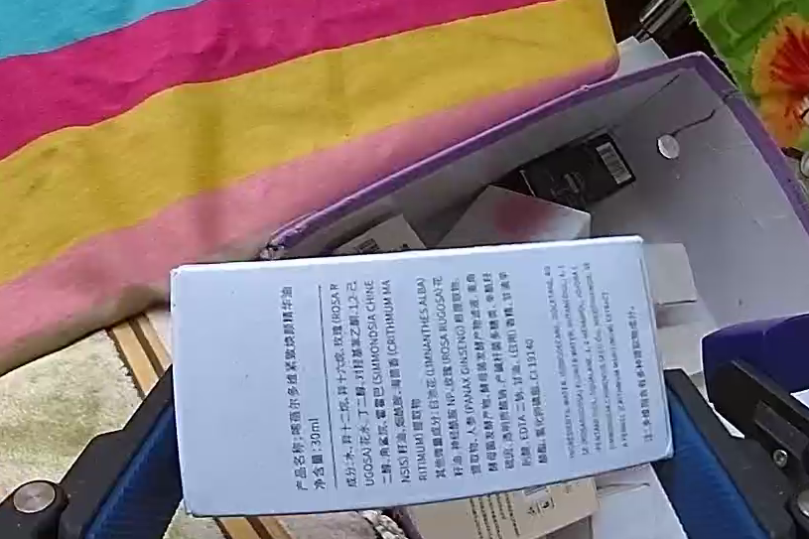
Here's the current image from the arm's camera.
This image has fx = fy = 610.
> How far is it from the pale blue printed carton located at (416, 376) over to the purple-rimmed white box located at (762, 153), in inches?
Around 13.4 inches
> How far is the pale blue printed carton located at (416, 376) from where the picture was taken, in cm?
Around 9.3 centimeters
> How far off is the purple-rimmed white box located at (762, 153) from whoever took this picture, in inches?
Around 13.7 inches
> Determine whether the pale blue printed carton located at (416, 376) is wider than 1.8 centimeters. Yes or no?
Yes
